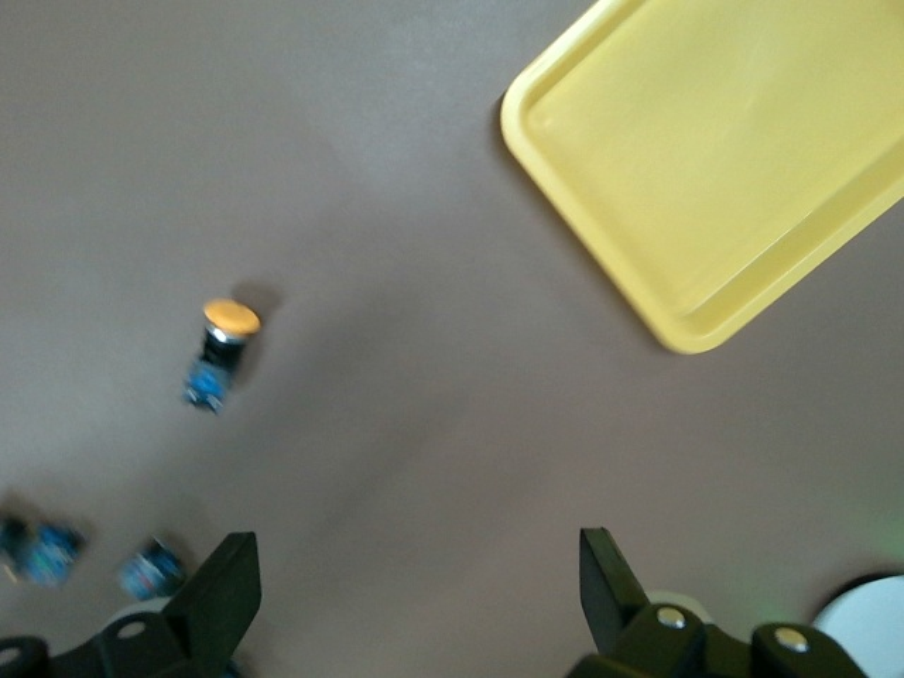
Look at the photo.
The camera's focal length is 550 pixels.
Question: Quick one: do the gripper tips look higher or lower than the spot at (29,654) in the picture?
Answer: In the picture, the gripper tips appear higher than the spot at (29,654).

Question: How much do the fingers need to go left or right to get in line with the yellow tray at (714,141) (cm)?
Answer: The lateral offset of the yellow tray at (714,141) from the gripper fingertips is 21.4 cm right.

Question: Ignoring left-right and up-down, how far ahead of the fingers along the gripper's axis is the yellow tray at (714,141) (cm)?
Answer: The axial distance from the jaws to the yellow tray at (714,141) is 27.7 cm.

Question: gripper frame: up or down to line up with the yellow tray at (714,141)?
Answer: In the gripper frame, the vertical direction toward the yellow tray at (714,141) is up.

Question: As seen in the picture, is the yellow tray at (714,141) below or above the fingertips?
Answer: In the picture, the yellow tray at (714,141) is above the fingertips.

